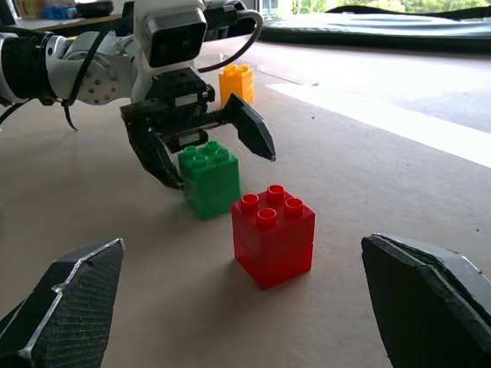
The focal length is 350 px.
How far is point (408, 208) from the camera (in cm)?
21.4
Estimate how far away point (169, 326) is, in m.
0.160
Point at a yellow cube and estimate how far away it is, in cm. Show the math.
Pixel: (235, 78)
Edge pixels: (219, 85), (253, 83)
Span in the image = √((253 − 219)² + (85 − 83)²) = 34 px
True span ≈ 4.0 cm
Distance = focal length × true span / span in the image = 350 × 4.0 / 34 = 41.2 cm
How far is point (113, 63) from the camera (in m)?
0.314
